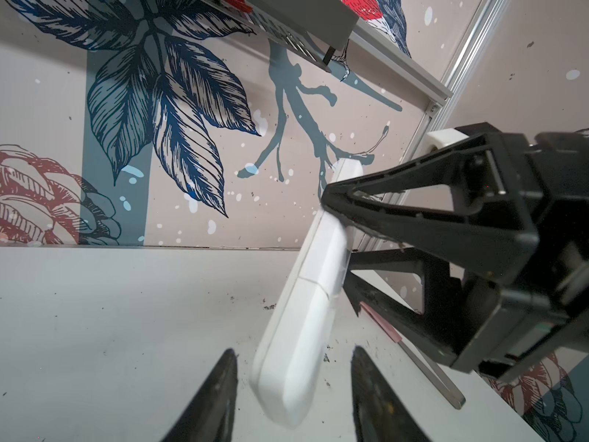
The picture puts pixel [337, 100] at a depth of 0.491 m.
The actual distance between pixel [424, 72] and pixel [357, 370] is close to 0.572 m.
The camera sees the remote control at [308, 306] at a depth of 0.092 m.
Pixel [273, 170] has a depth from the camera of 0.504 m.
Measured point to point, the remote control at [308, 306] and pixel [337, 100] are 0.480 m apart.
The distance between the lens and pixel [424, 72] is 0.491 m.
From the look of it, pixel [364, 213] is 0.112 m from the camera.
Seen from the camera, pixel [357, 370] lies at a depth of 0.084 m.
